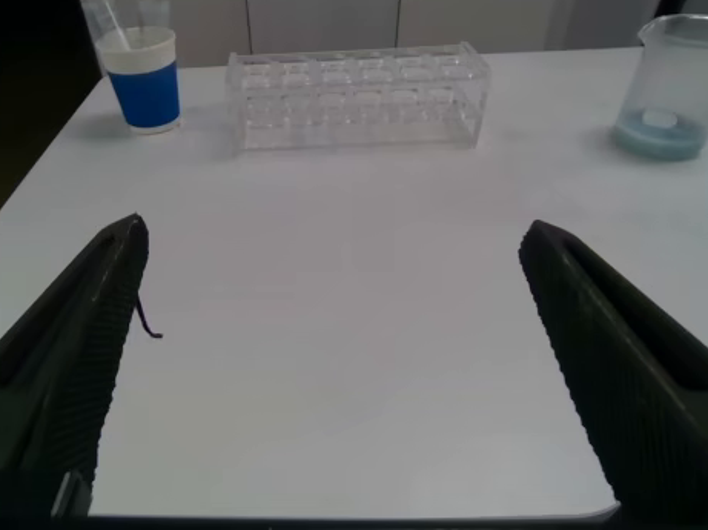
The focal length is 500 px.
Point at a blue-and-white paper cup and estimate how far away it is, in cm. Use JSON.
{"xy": [140, 68], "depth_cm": 48.2}
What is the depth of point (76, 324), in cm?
8.4
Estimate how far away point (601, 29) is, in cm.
120.8
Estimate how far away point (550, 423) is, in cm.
26.3
